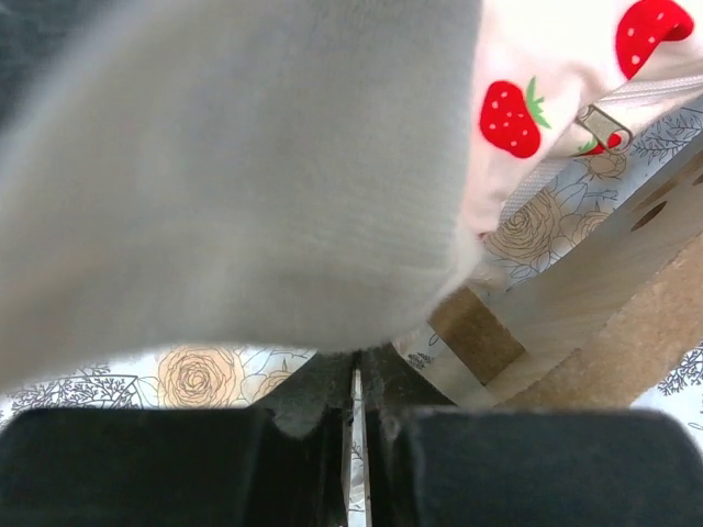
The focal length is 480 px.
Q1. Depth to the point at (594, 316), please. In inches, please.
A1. 3

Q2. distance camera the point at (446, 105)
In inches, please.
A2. 3

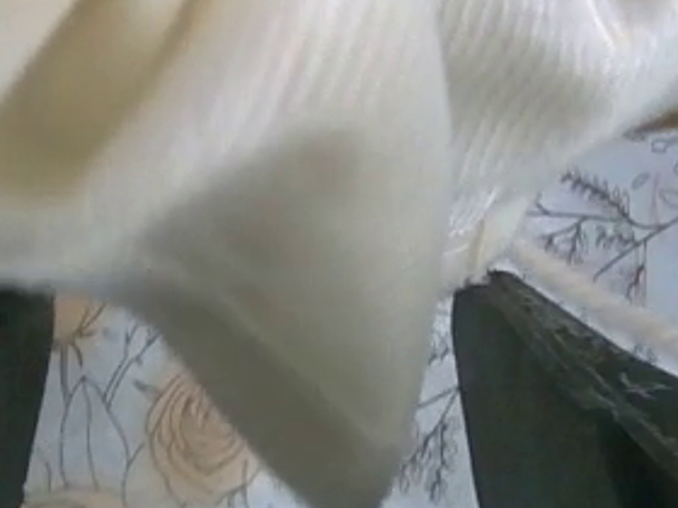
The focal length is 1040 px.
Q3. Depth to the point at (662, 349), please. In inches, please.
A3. 11

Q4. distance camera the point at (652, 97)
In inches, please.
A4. 4

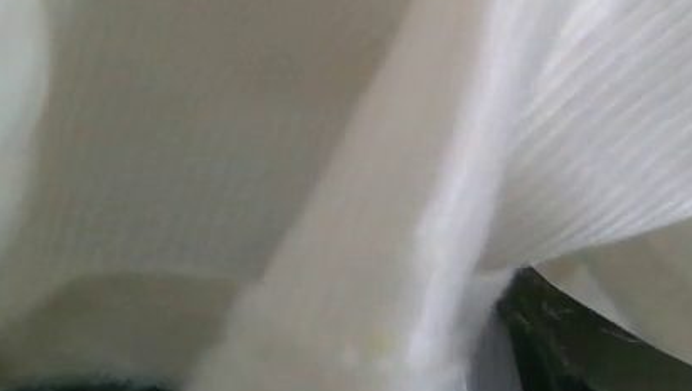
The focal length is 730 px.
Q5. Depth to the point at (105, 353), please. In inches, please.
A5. 3

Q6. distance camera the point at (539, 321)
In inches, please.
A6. 4

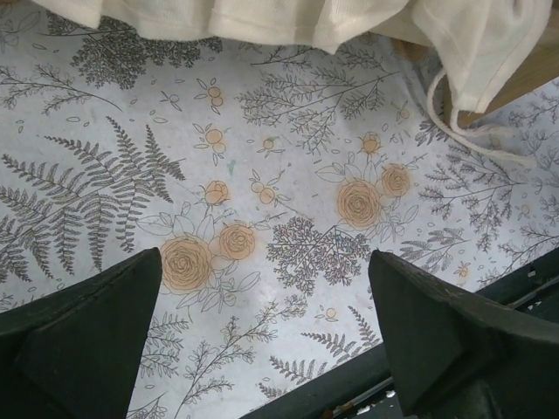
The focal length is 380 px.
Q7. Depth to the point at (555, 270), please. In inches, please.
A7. 14

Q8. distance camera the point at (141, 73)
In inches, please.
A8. 11

